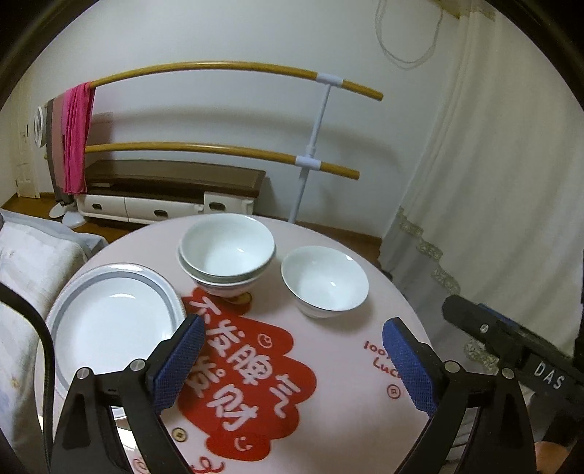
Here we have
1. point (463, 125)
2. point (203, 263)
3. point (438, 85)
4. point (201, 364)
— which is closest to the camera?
point (201, 364)

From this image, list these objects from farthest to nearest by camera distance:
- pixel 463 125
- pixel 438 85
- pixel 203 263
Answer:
pixel 438 85 → pixel 463 125 → pixel 203 263

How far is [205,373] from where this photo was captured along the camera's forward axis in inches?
10.36

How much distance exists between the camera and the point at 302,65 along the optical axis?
37.97 inches

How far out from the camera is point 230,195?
4.060ft

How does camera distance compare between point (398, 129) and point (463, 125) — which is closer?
point (463, 125)

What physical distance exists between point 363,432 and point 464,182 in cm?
100.8

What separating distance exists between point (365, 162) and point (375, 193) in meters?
0.259

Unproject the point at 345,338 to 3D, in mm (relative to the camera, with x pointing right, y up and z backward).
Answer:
(88, -156, -364)

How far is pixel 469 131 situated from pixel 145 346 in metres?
1.290

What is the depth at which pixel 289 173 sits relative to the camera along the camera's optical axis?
1.419m

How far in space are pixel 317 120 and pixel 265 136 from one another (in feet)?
1.103

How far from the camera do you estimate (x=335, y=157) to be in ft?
4.483

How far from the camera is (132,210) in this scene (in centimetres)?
112.0

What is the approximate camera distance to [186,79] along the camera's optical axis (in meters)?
0.951

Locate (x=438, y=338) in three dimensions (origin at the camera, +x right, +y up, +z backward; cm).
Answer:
(65.7, -41.2, -81.9)

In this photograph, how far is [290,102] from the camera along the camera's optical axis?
43.90 inches

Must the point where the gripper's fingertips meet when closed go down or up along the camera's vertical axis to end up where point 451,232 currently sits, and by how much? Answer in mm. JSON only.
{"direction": "up", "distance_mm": 110}

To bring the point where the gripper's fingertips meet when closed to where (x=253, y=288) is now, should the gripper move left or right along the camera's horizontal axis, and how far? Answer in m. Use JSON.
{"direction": "left", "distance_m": 0.073}

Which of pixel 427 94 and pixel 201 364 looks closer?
pixel 201 364

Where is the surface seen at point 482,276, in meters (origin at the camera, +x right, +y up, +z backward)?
(0.714, -0.104, -0.632)

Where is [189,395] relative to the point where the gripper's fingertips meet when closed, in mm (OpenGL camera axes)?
(-140, -162, -101)

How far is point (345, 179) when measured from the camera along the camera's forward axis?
1.473m

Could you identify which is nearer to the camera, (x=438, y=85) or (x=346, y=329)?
(x=346, y=329)

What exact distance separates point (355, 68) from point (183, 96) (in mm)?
1045

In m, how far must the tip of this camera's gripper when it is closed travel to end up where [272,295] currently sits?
0.274

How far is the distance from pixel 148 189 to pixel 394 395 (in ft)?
5.057
